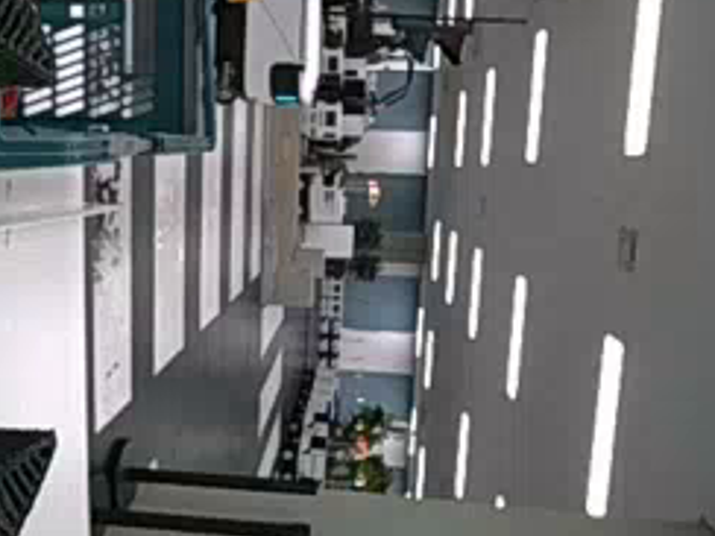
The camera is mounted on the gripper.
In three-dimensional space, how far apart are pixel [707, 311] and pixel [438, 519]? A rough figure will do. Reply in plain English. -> Pixel [707, 311] and pixel [438, 519] sit about 1.6 m from each other.
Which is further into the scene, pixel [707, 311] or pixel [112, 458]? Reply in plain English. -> Checking pixel [707, 311] against pixel [112, 458], the farther from the camera turns out to be pixel [707, 311].
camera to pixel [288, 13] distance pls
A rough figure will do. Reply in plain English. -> Pixel [288, 13] lies at roughly 3.5 m from the camera.
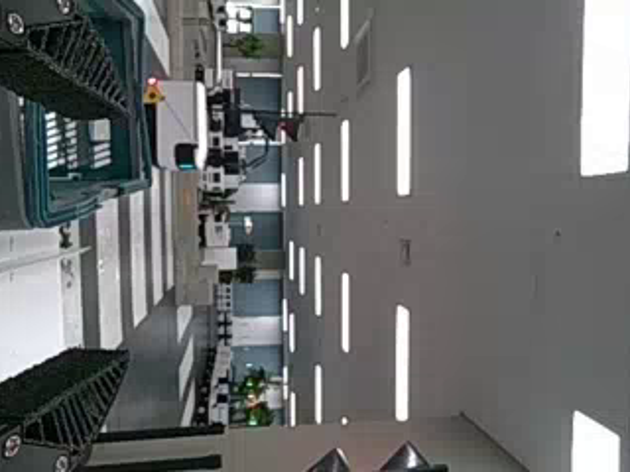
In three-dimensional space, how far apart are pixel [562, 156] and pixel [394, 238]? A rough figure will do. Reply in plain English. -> Pixel [562, 156] and pixel [394, 238] sit about 2.5 m from each other.
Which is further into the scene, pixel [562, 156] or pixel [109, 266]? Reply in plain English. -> Checking pixel [562, 156] against pixel [109, 266], the farther from the camera turns out to be pixel [109, 266].
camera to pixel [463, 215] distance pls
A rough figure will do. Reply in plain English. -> Pixel [463, 215] lies at roughly 3.3 m from the camera.
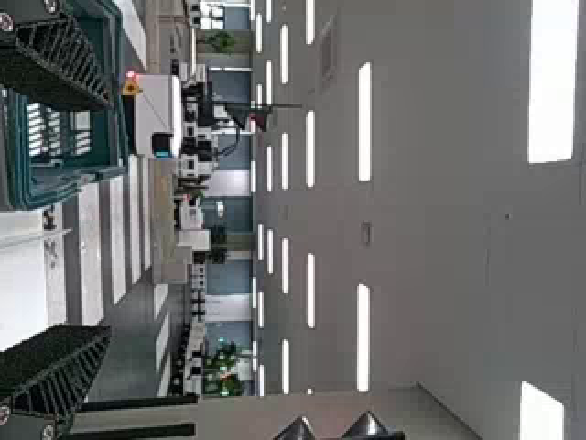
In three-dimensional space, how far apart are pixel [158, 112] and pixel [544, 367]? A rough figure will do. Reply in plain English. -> Pixel [158, 112] and pixel [544, 367] sit about 3.3 m from each other.
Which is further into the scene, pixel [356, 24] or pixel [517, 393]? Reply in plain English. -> Checking pixel [356, 24] against pixel [517, 393], the farther from the camera turns out to be pixel [356, 24].
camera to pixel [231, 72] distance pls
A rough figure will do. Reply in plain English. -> Pixel [231, 72] lies at roughly 10.8 m from the camera.
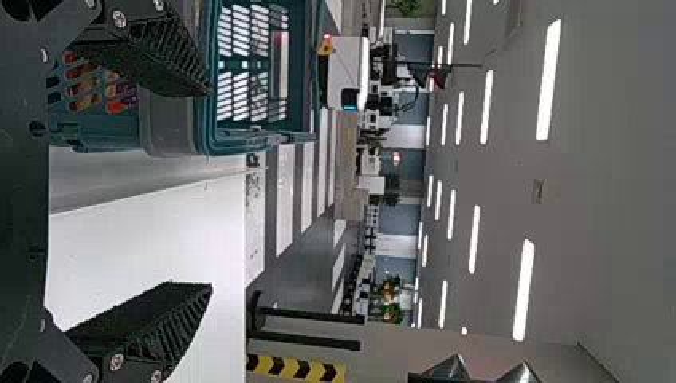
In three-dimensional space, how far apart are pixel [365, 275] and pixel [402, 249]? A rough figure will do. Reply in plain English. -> Pixel [365, 275] and pixel [402, 249] sit about 1.7 m from each other.
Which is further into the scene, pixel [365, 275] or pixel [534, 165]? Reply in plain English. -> Checking pixel [365, 275] against pixel [534, 165], the farther from the camera turns out to be pixel [365, 275].
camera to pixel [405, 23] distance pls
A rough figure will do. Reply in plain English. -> Pixel [405, 23] lies at roughly 11.2 m from the camera.
